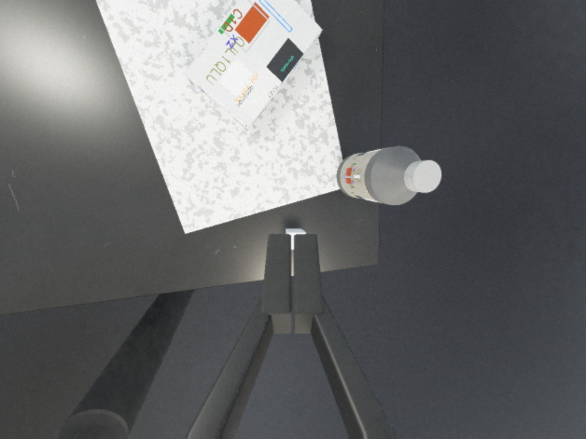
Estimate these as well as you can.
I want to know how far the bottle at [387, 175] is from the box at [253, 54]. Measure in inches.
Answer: Around 8.5 in.
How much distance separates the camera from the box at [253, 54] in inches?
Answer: Around 11.0 in.
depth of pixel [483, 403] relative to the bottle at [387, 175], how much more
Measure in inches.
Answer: Around 49.9 in.
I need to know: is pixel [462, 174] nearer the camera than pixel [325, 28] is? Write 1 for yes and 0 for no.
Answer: 0
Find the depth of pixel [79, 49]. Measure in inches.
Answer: Around 10.5 in.
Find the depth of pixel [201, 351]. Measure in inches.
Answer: Around 42.0 in.
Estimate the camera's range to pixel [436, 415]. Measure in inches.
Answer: Around 56.9 in.
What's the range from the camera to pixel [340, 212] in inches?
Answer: Around 14.4 in.
